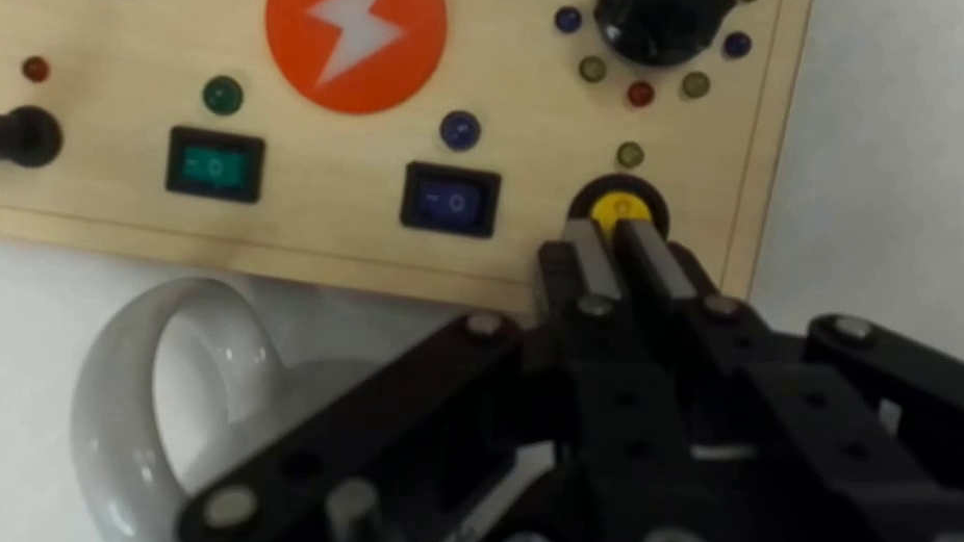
need distance the light wooden board near (331,230) to the black knob near (662,2)
(in meters)
=> Approx. 0.087 m
Let me know the depth of the white mug. (in meters)
=> Approx. 0.131 m
Teleop here, how wide is the blue switch so I can set the jaws, in meters?
=> Approx. 0.021 m
